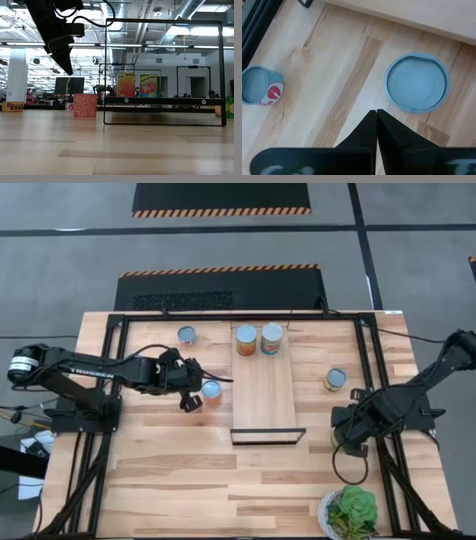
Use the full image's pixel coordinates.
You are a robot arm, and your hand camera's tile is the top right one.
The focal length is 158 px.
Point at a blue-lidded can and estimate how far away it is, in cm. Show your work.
Location: (417, 83)
Edges: (384, 82), (449, 82)
Apparent size = 449 - 384 = 65 px
Actual size ≈ 6.5 cm
Depth = focal length * actual size / apparent size = 158 * 6.5 / 65 = 15.8 cm
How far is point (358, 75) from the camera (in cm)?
24.0
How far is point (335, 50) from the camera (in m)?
0.257
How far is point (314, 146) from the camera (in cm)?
23.9
